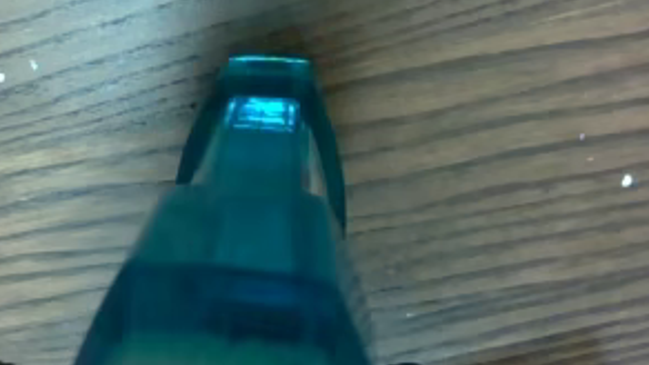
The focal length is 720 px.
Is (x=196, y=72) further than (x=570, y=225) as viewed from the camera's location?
No

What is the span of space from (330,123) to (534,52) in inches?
2.14

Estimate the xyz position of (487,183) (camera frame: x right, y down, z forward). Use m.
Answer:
(0.042, 0.000, 0.205)

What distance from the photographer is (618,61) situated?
7.77 inches

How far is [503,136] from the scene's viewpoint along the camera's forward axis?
201 mm

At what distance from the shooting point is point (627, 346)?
0.741 feet

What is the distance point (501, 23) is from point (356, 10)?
36mm

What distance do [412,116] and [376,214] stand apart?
0.094 ft

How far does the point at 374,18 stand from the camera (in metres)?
0.187

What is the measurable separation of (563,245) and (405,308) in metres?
0.046

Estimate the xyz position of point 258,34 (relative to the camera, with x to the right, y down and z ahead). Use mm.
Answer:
(-17, -38, 185)

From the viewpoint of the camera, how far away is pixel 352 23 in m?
0.186

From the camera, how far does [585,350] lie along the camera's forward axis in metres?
0.225

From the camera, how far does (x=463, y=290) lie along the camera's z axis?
21.5 centimetres

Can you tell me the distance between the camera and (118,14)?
178mm

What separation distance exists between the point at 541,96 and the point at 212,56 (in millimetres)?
86

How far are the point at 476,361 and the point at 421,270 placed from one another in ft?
0.111

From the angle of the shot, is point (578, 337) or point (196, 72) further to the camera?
point (578, 337)

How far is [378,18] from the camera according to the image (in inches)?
7.35

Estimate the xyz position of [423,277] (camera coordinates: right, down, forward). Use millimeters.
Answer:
(26, 26, 212)
